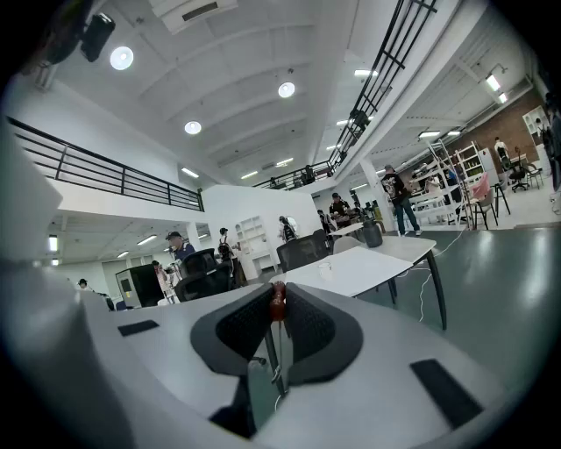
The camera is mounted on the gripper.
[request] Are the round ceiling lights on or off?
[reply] They are on.
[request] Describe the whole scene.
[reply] A wide fisheye view shows a large, bright indoor workspace with a high white ceiling and a railed upper level. Several people stand or work among tables, chairs and equipment in the background. A black two-fingered gripper is in the foreground, with a reddish object between its fingers, above a light grey surface.
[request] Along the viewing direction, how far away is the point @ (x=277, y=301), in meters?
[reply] 0.09
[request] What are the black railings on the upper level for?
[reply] Keeping people from falling.
